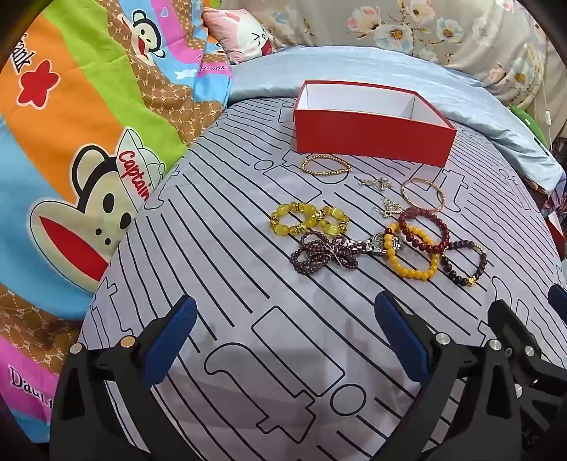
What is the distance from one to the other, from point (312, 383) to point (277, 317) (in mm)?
60

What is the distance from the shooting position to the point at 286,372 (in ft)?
0.440

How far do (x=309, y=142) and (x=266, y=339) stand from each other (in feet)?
0.796

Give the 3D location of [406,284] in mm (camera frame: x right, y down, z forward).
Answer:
(107, 48, 165)

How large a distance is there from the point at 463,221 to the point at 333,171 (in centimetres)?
17.7

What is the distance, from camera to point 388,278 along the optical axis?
0.562ft

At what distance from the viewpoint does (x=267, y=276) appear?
186 mm

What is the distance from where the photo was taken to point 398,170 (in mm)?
253

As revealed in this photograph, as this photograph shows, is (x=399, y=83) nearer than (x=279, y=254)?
No

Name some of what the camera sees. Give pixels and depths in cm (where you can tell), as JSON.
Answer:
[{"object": "round amber bracelet", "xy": [411, 257]}, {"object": "open red box", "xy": [372, 140], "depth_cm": 25.4}, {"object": "plain gold bangle", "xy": [422, 195]}, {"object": "metal watch", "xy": [385, 245], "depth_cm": 17.9}, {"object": "dark red bracelet", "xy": [424, 229]}, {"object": "pale blue satin blanket", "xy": [443, 89], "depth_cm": 46.8}]

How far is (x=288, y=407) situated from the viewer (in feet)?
0.381

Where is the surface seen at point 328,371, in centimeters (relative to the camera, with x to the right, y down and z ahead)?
(3.2, 10.1, 13.1)

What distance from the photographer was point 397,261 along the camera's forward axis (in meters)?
0.170

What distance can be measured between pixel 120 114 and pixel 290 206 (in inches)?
11.04

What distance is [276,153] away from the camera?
299 mm

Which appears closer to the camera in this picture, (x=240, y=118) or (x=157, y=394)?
(x=157, y=394)

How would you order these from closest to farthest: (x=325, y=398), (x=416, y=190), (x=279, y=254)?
1. (x=325, y=398)
2. (x=279, y=254)
3. (x=416, y=190)

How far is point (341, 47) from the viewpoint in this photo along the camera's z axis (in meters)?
0.820
